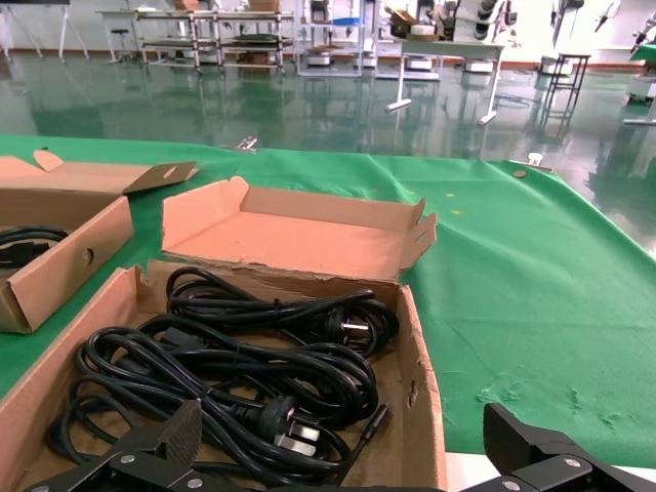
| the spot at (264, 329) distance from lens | 33.5 centimeters |
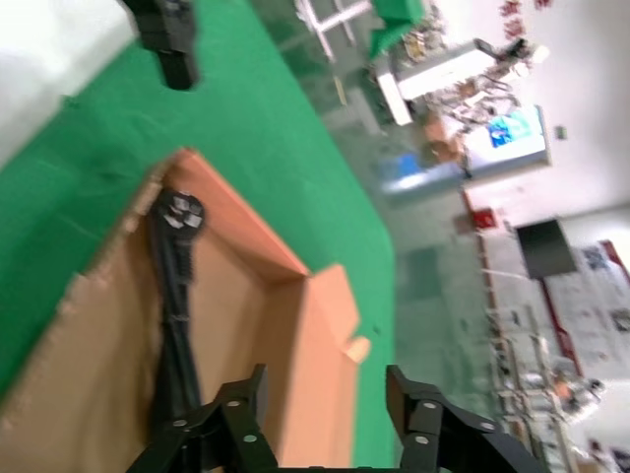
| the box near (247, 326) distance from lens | 37.6 centimeters |
